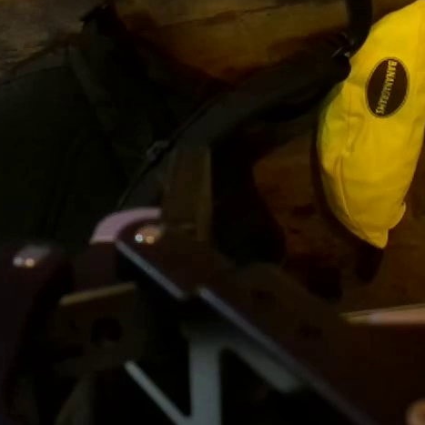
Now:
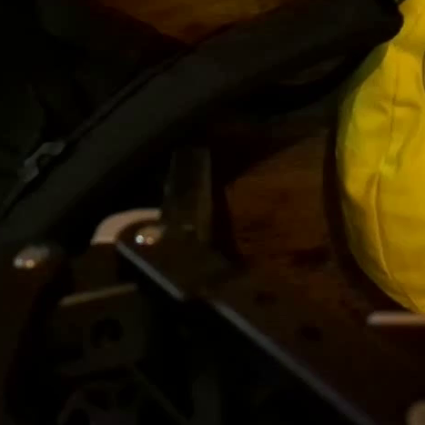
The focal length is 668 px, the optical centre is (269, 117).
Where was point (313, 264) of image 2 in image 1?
[305, 215]
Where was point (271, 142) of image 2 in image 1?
[277, 138]
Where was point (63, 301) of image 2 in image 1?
on the gripper
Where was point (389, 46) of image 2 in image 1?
[344, 82]
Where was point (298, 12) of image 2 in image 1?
[291, 65]
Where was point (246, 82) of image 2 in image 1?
[264, 106]
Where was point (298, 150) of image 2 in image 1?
[294, 143]
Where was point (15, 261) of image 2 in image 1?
on the gripper
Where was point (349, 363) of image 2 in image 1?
on the gripper
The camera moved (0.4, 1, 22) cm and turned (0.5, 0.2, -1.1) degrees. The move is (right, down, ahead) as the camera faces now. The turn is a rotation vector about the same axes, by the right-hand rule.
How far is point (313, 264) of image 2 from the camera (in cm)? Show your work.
Same point in image 1: (305, 215)
Lens distortion: small
Without the rotation = (305, 215) rotated by (-0.5, -0.2, 1.1) degrees = (301, 222)
Shift in y = 222 - 264 = -42 px
Pixels from centre = 222 - 117 = 105 px
Depth = (focal length * move down - pixels from centre * move ahead) / shift = (668 * 1 - 105 * 22) / (-42) = (668 - 2310) / (-42) = -1642 / (-42) = 39.1 cm
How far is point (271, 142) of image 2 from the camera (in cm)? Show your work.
Same point in image 1: (277, 138)
Lens distortion: small
Without the rotation = (277, 138) rotated by (-0.5, -0.2, 1.1) degrees = (274, 144)
Shift in x = 274 - 271 = 3 px, too small to triangulate
Depth by eye: about 36.0 cm
